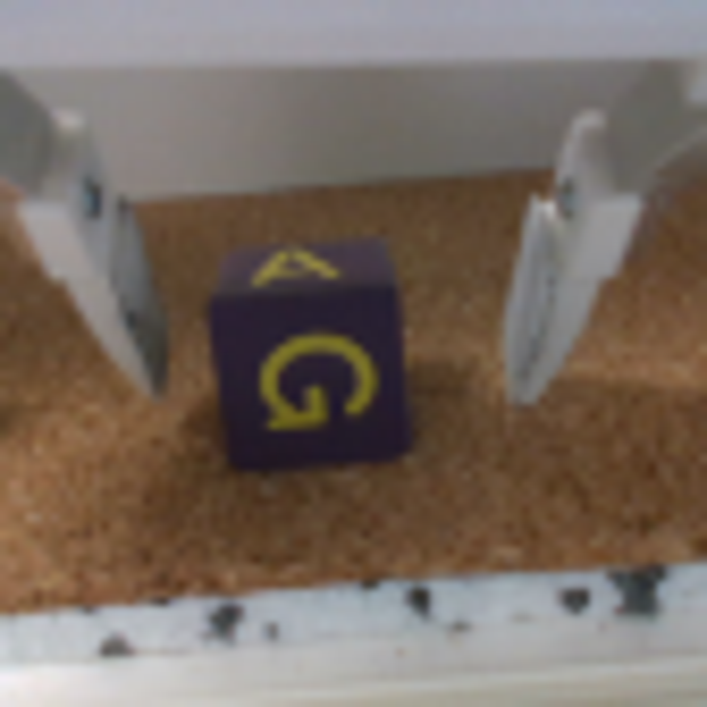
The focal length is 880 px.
What is the Euclidean distance between point column 37, row 357 and point column 576, row 542 (cm)? Format: JSON
Answer:
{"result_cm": 15.4}
how far away is point column 492, row 231 from the camera in this shot
[cm] Format: JSON
Answer:
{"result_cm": 31.8}
How much distance separates the camera from point column 248, row 155 (cm)? Format: JSON
Answer:
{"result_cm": 42.8}
Need depth of point column 576, row 542 from the camera. [cm] Format: JSON
Answer:
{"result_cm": 14.3}
